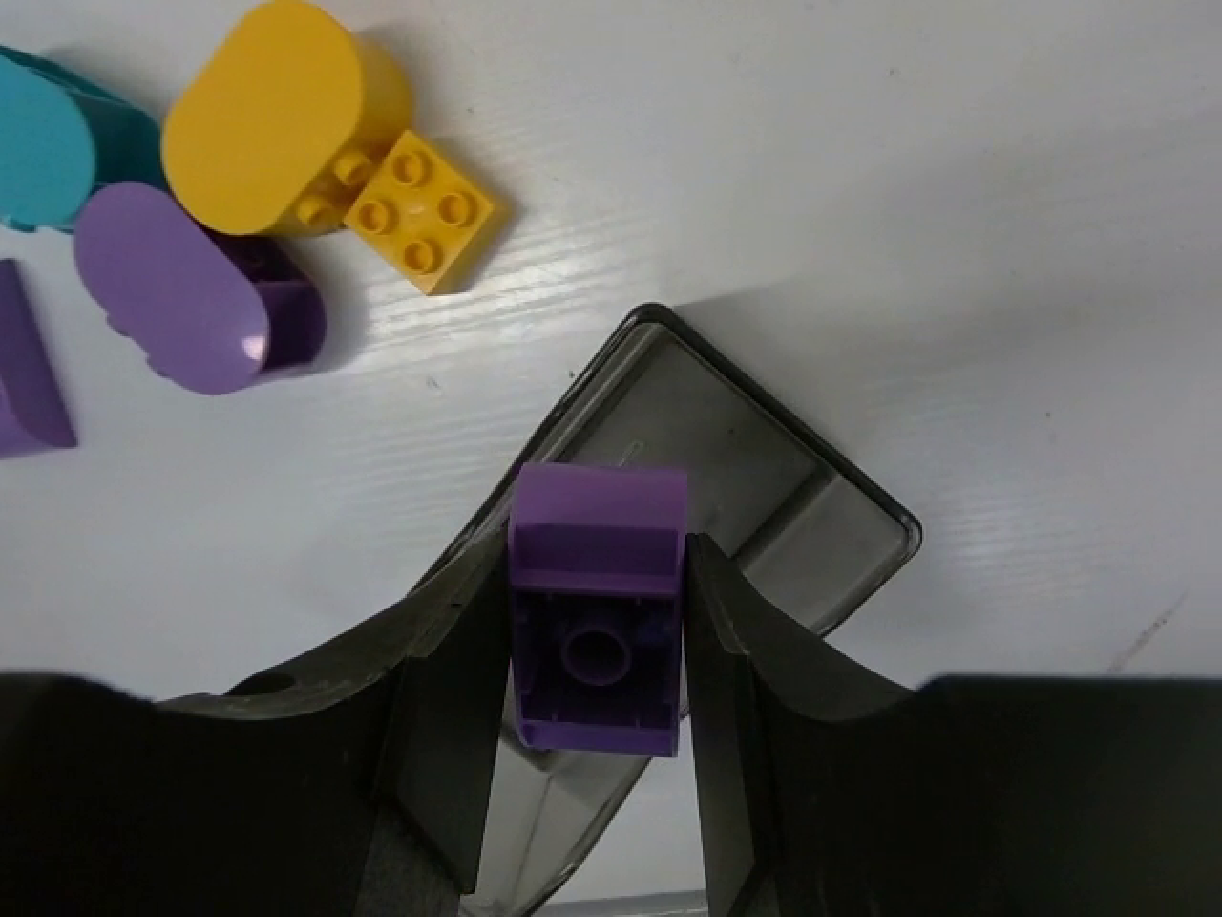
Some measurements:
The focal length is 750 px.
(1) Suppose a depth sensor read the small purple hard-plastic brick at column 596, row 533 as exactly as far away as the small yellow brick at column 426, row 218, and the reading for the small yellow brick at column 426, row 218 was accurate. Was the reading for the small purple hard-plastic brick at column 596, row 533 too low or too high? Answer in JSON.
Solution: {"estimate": "too high"}
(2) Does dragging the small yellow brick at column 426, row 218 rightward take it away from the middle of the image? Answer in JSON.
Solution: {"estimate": "no"}
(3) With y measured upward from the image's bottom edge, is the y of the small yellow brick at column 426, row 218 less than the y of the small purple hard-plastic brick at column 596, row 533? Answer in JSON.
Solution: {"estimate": "no"}
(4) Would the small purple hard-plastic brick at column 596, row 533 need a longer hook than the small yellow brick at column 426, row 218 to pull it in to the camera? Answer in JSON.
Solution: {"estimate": "no"}
